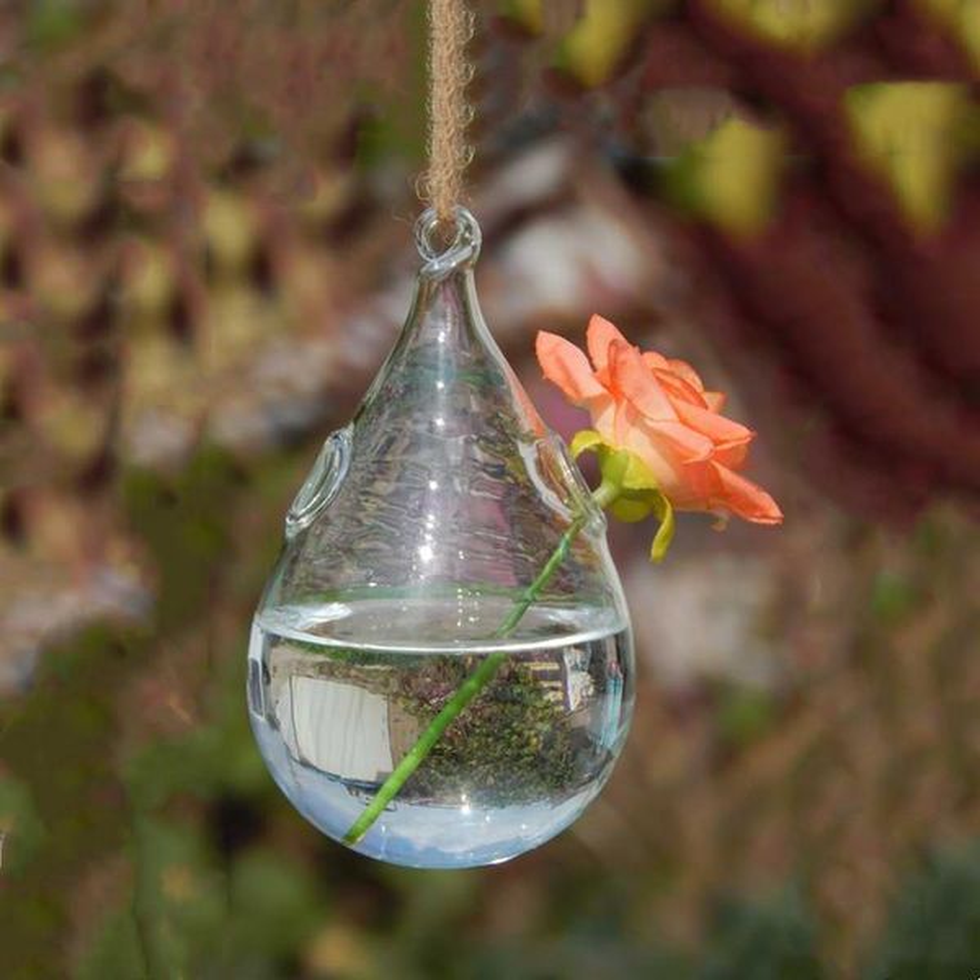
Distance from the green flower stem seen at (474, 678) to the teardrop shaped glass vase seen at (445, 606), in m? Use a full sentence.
The direct distance between the teardrop shaped glass vase seen at (445, 606) and the green flower stem seen at (474, 678) works out to 0.018 m.
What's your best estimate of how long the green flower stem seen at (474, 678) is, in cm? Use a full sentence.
The maximum extent of the green flower stem seen at (474, 678) is roughly 8.7 cm.
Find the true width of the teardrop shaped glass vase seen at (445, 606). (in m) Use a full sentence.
The physical width of the teardrop shaped glass vase seen at (445, 606) comes out to 0.074 m.
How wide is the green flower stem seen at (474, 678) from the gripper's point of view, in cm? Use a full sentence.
The green flower stem seen at (474, 678) has a width of 0.3 cm.
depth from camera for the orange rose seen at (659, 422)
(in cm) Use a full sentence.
Seen from the camera, the orange rose seen at (659, 422) lies at a depth of 49.8 cm.
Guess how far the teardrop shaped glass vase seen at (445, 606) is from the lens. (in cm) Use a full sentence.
The z-distance from the camera to the teardrop shaped glass vase seen at (445, 606) is 49.2 cm.
